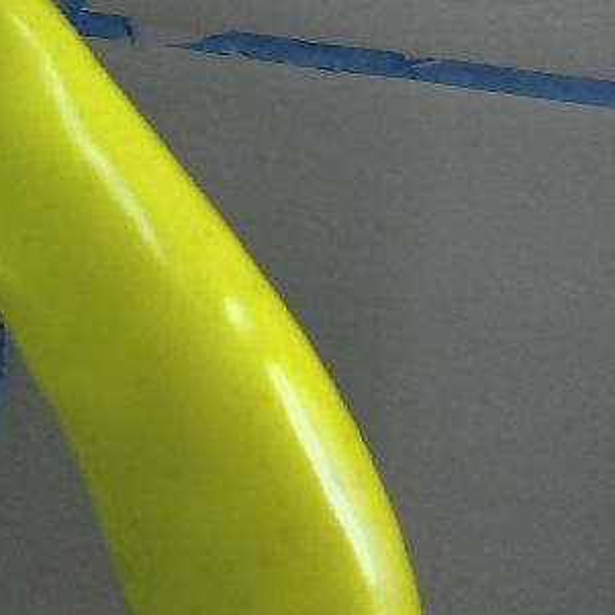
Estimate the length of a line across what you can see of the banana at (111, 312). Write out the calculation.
True size ≈ 3.1 cm
Endpoints: (26, 357), (240, 246)
Size in pixels = √((240 - 26)² + (357 - 246)²) = 241 px
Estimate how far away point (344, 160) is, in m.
0.339
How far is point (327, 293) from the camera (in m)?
0.327
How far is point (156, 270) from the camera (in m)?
0.116
